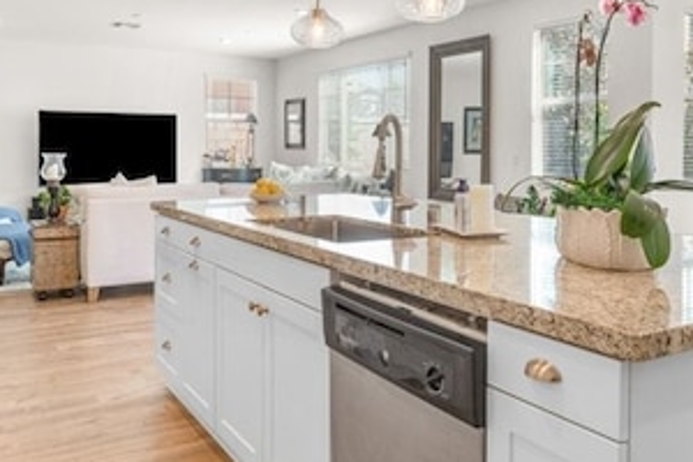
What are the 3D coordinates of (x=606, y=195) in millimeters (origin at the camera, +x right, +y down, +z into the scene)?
(549, -76, 1554)

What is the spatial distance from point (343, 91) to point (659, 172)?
14.8ft

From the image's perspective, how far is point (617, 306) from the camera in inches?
47.8

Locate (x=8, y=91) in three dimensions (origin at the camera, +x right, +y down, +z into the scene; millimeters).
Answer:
(-3913, -1637, 8889)

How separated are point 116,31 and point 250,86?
238cm

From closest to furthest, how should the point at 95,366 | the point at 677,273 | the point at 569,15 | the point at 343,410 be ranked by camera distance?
the point at 677,273, the point at 343,410, the point at 95,366, the point at 569,15

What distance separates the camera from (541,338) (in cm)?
121

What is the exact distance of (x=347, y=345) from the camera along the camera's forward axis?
1758 millimetres

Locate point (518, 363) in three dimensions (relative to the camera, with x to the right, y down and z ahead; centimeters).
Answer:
(29, 22, 126)

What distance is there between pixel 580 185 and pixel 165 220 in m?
2.15

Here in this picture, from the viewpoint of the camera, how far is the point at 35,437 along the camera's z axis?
3047 millimetres

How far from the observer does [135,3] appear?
22.3 ft

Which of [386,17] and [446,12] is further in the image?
[386,17]

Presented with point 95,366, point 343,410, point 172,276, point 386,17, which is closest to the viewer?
point 343,410

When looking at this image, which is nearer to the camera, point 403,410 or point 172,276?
point 403,410

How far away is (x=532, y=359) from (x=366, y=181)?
666 cm

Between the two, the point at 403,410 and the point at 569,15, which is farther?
the point at 569,15

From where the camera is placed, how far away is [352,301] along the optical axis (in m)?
1.73

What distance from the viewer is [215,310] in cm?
269

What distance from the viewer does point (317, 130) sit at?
948cm

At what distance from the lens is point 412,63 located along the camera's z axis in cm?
761

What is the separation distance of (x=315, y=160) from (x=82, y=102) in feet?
9.53

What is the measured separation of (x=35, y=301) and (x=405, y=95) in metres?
4.07
